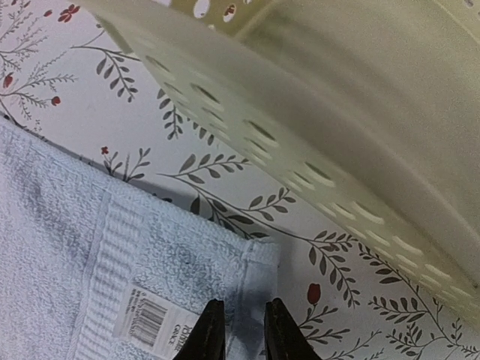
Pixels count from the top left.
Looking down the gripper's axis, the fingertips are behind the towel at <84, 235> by 1.9 cm.
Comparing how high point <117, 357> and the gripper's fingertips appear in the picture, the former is lower.
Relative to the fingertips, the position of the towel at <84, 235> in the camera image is higher.
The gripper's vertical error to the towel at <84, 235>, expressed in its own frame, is 1.9 cm up.
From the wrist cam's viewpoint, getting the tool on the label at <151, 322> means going down.
